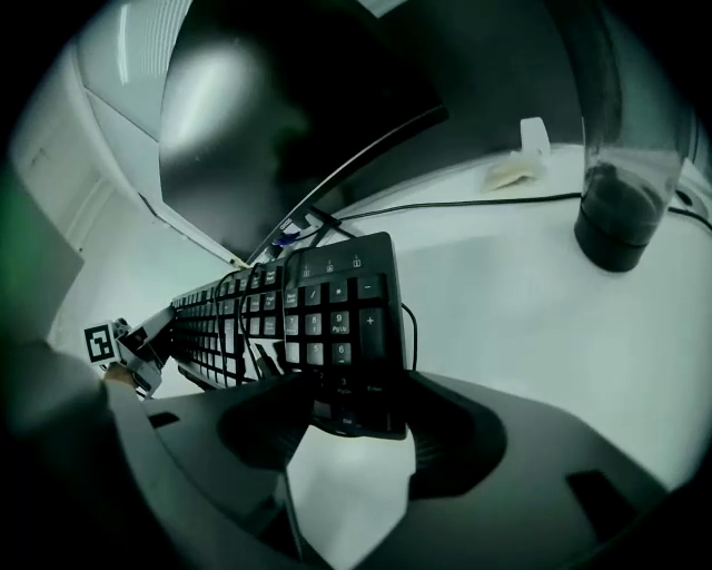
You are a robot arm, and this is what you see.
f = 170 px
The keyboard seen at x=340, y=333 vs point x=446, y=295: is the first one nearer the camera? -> yes
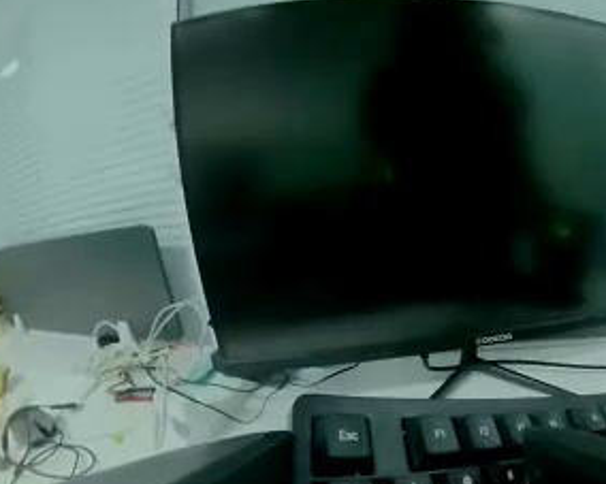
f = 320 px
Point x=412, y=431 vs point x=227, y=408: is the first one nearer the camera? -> yes
